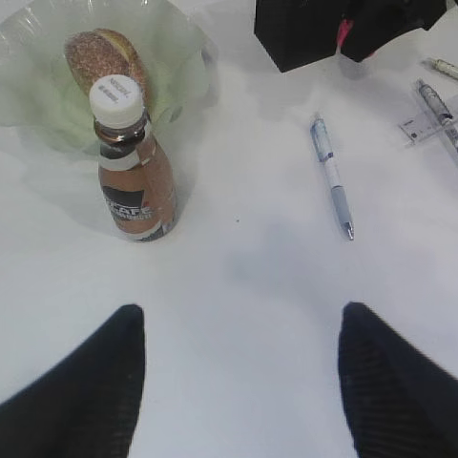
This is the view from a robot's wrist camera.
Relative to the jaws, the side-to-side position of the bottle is 75mm to the left.
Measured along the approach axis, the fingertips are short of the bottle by 225mm.
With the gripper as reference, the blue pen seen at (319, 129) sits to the right.
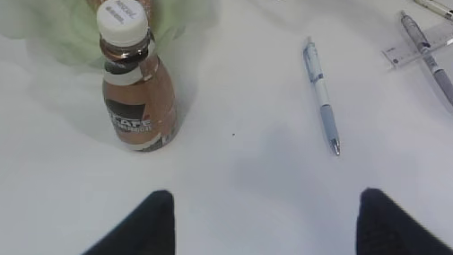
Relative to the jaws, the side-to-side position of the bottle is 96mm to the left.
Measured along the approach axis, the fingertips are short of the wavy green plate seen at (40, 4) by 381mm.
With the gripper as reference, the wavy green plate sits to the left.
